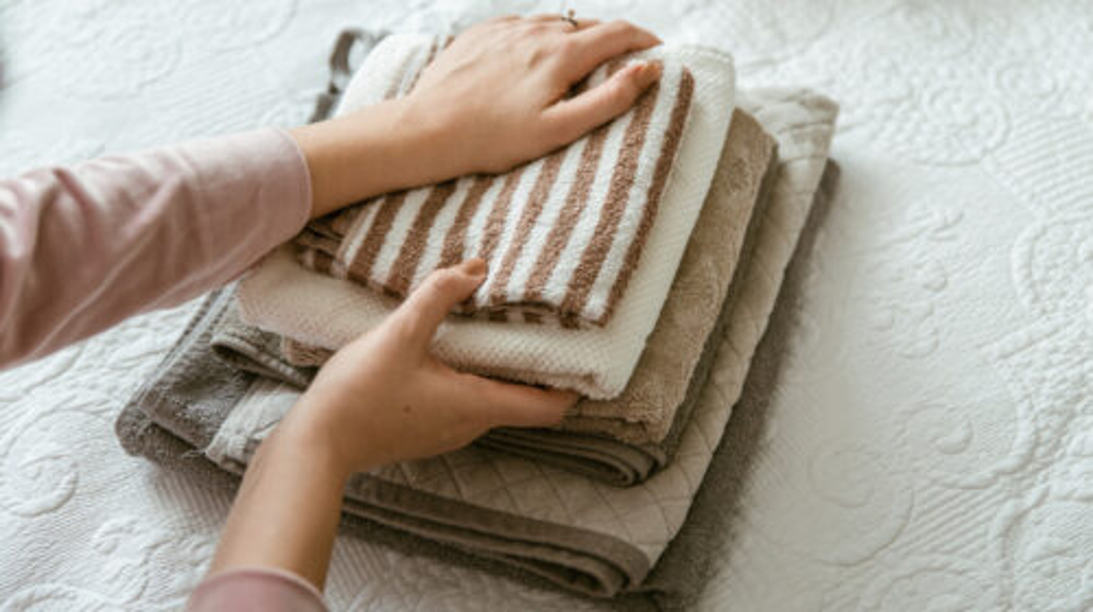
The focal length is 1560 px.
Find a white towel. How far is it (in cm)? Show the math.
Pixel: (514, 339)
Edges: (248, 322), (702, 199)
Span in the image = √((702 - 248)² + (322 - 199)²) = 470 px
Real span ≈ 26.2 cm
Distance = focal length · real span / span in the image = 1560 · 26.2 / 470 = 87.0 cm
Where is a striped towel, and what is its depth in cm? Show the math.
Pixel: (521, 217)
Edges: (307, 265), (670, 169)
Span in the image = √((670 - 307)² + (265 - 169)²) = 375 px
Real span ≈ 20.8 cm
Distance = focal length · real span / span in the image = 1560 · 20.8 / 375 = 86.5 cm
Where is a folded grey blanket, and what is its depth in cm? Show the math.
Pixel: (506, 484)
Edges: (132, 451), (755, 346)
Span in the image = √((755 - 132)² + (451 - 346)²) = 632 px
Real span ≈ 36.1 cm
Distance = focal length · real span / span in the image = 1560 · 36.1 / 632 = 89.1 cm
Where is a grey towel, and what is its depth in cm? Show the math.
Pixel: (523, 440)
Edges: (213, 348), (698, 396)
Span in the image = √((698 - 213)² + (396 - 348)²) = 487 px
Real span ≈ 27.5 cm
Distance = focal length · real span / span in the image = 1560 · 27.5 / 487 = 88.1 cm
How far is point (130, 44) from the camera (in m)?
1.17
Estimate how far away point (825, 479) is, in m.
0.91
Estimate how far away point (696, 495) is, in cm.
90.4
